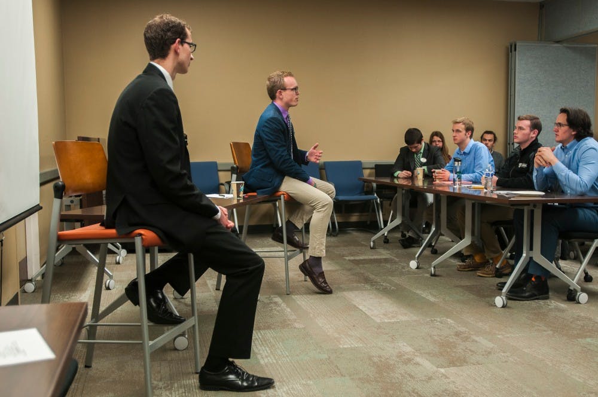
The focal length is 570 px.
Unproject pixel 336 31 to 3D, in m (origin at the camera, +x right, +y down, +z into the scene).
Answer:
(0.48, -2.16, 7.41)

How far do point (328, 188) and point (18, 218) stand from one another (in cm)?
247

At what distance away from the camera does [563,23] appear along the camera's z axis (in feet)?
24.7

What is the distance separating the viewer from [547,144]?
7.74 meters

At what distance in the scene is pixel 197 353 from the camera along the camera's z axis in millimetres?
2562

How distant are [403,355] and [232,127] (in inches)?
190

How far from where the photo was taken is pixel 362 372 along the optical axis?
2568 millimetres

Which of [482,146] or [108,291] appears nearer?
[108,291]

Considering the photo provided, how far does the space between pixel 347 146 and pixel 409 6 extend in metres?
2.05

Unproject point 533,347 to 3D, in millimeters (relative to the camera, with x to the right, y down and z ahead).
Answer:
(1187, 753, 2902)

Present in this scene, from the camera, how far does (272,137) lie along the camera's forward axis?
4047mm

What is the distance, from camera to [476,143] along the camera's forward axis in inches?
209

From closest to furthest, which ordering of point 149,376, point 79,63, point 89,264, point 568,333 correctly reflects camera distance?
point 149,376 → point 568,333 → point 89,264 → point 79,63

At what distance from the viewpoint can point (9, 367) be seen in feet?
2.77

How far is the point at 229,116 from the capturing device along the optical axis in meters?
7.11

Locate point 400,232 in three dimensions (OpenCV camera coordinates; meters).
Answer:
(1.25, 0.41, 7.02)

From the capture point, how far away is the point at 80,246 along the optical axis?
4.02 meters

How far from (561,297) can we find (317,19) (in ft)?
15.8

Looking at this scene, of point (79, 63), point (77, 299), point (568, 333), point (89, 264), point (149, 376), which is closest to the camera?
point (149, 376)

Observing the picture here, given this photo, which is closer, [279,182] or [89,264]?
[279,182]

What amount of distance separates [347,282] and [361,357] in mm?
1658

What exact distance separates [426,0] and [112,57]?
13.5 feet

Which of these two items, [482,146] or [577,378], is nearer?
[577,378]
